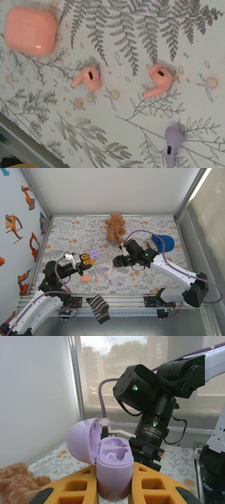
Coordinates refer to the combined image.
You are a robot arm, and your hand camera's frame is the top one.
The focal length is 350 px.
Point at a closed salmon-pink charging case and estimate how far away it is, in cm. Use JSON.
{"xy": [30, 30], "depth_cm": 33.0}
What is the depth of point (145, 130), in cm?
29.3
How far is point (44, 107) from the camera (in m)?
0.348
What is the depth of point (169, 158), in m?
0.271
